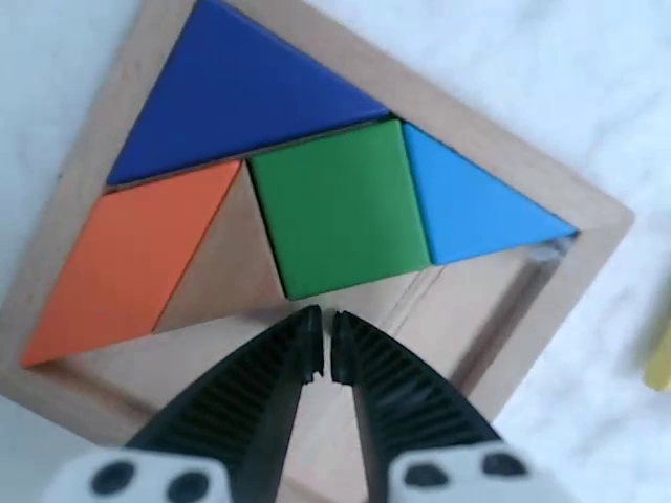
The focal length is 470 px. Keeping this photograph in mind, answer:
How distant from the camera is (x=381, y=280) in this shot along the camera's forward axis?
0.127 m

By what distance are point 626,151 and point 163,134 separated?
11.7 cm

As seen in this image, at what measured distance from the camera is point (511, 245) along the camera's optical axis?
0.387 ft

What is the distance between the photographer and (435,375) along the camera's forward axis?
9.9cm

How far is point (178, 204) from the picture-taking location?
117 mm

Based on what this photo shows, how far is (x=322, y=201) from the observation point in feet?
0.380

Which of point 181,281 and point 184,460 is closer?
point 184,460

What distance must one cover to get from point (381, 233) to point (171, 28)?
0.229 ft

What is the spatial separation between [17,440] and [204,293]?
7.5cm

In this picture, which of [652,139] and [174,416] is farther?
[652,139]

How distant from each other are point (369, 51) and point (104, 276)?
0.280ft

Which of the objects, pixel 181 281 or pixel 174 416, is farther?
pixel 181 281

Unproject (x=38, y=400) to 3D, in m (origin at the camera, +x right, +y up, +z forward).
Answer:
(-0.079, -0.042, 0.129)

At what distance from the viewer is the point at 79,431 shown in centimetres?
13.1

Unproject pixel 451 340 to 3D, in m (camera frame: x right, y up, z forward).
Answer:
(0.033, -0.026, 0.131)

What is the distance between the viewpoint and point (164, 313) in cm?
12.3

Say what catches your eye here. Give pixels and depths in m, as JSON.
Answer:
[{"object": "part-filled tray", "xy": [504, 163], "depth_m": 0.115}]

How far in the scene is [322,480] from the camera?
139 millimetres
